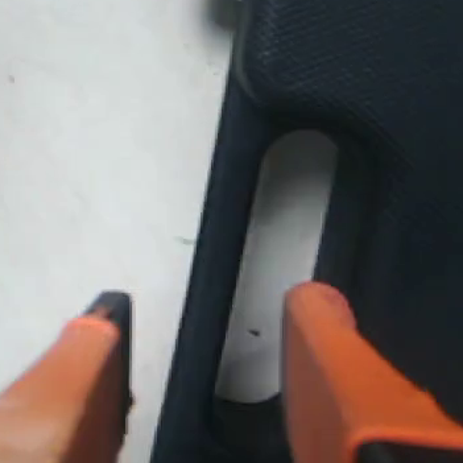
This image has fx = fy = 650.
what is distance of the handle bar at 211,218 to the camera 16.5 cm
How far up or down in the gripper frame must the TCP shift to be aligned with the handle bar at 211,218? up by 0.2 cm
